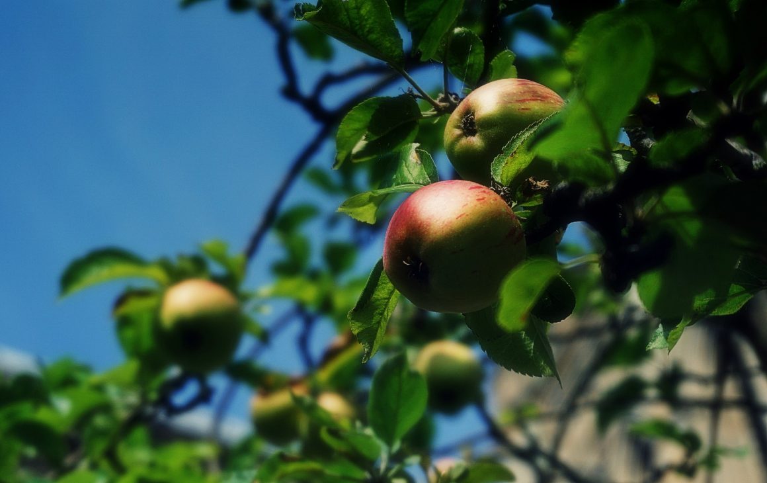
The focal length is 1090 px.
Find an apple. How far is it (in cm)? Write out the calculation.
Position in the image: (452, 245)
Edge pixels: (389, 278), (514, 215)
Span in the image = sqrt((514 - 389)^2 + (278 - 215)^2) = 140 px
Physical span: about 6.9 cm
Depth = focal length * physical span / span in the image = 1090 * 6.9 / 140 = 53.7 cm
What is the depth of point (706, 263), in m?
0.471
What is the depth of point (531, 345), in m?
0.581
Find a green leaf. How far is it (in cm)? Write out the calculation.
Position in the image: (602, 93)
Edge pixels: (562, 163), (641, 22)
Span in the image = sqrt((641 - 562)^2 + (163 - 22)^2) = 162 px
Physical span: about 6.8 cm
Depth = focal length * physical span / span in the image = 1090 * 6.8 / 162 = 45.8 cm
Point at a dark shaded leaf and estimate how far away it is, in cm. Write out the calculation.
Position in the image: (373, 311)
Edge pixels: (363, 362), (382, 261)
Span in the image = sqrt((382 - 363)^2 + (362 - 261)^2) = 103 px
Physical span: about 5.5 cm
Depth = focal length * physical span / span in the image = 1090 * 5.5 / 103 = 58.2 cm
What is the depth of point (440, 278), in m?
0.540
